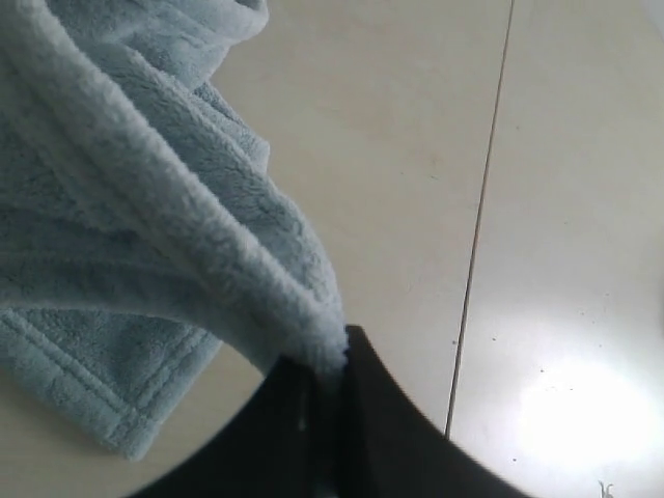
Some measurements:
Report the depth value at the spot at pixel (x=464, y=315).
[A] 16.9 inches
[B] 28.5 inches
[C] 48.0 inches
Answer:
A
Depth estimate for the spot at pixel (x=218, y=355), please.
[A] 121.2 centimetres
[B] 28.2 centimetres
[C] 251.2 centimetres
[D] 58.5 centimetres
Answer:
B
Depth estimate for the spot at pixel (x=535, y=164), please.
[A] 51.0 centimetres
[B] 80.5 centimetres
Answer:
A
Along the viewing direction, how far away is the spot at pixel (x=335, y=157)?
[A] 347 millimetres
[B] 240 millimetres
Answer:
A
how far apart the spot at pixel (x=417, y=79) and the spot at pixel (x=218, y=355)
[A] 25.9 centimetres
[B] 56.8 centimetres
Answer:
A
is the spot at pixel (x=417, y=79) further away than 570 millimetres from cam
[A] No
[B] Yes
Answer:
A
